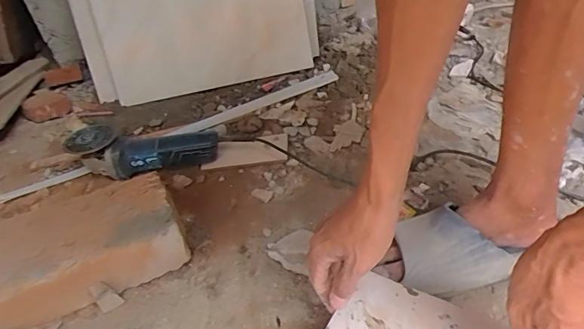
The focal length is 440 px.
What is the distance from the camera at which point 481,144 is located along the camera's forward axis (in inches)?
33.81

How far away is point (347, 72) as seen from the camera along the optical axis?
1.147 meters

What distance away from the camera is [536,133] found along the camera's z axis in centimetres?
49.0

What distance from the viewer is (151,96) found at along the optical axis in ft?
4.896

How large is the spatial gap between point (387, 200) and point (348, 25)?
1083 mm

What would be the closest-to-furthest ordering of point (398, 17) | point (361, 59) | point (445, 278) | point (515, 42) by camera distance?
point (398, 17) → point (515, 42) → point (445, 278) → point (361, 59)

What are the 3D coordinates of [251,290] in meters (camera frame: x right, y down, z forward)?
(-0.057, 0.178, 0.620)

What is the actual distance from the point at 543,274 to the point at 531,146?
8.68 inches

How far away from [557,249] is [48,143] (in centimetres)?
104.5

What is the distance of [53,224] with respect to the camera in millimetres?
684

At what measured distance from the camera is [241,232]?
2.380ft

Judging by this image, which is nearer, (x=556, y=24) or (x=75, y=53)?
(x=556, y=24)

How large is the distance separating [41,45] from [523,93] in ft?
4.920

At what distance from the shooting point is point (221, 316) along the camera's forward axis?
58.8 cm

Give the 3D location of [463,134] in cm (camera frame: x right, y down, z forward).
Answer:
(34.6, -6.0, 88.6)

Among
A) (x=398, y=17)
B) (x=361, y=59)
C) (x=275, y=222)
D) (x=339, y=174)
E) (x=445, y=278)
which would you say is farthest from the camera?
(x=361, y=59)

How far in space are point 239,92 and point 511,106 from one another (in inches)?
29.37

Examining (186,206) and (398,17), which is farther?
(186,206)

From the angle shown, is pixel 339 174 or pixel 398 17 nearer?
pixel 398 17

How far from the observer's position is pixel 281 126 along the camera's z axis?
0.964 m

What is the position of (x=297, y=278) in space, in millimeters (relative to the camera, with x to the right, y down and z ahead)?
(8, 160, 621)

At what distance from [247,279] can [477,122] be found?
1.887 ft

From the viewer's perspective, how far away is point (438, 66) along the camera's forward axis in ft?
1.208
